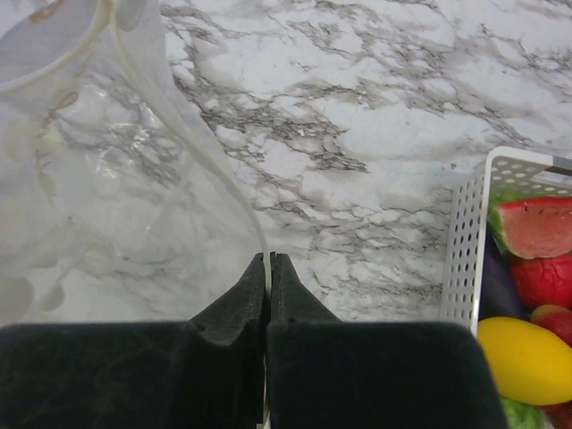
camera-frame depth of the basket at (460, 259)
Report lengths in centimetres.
around 35.1 cm
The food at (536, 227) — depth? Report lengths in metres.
around 0.311 m
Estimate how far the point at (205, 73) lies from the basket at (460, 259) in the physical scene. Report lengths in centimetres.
around 35.9 cm
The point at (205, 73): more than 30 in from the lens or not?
nope
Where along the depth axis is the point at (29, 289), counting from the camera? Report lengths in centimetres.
around 36.7 cm
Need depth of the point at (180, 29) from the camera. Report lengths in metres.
around 0.436 m
